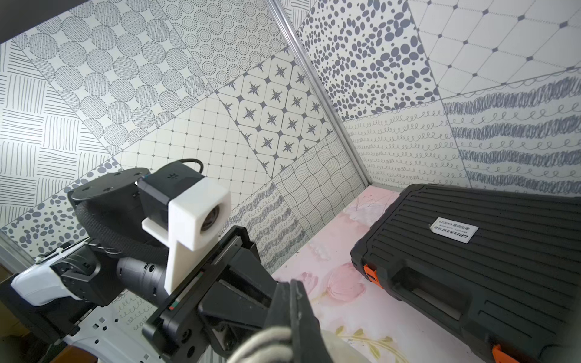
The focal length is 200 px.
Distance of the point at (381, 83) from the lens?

approximately 54.1 cm

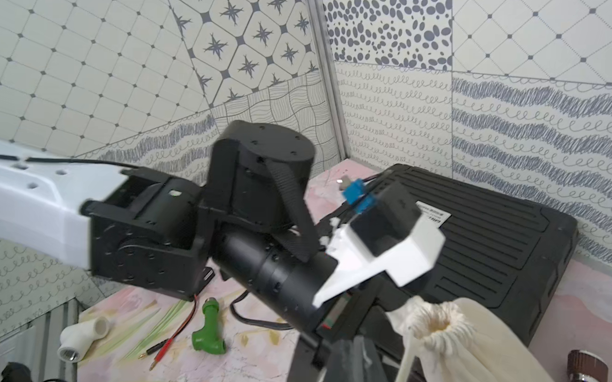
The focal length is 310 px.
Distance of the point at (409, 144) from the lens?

approximately 72.8 cm

